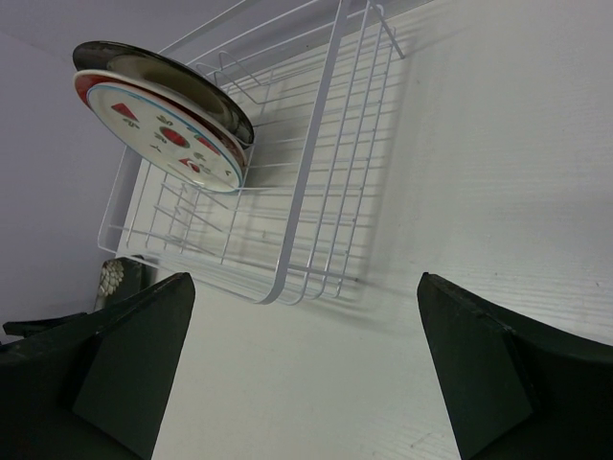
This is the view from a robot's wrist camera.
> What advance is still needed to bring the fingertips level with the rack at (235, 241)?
23.5 cm
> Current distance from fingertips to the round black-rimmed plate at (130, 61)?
34.1 cm
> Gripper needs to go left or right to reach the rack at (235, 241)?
left
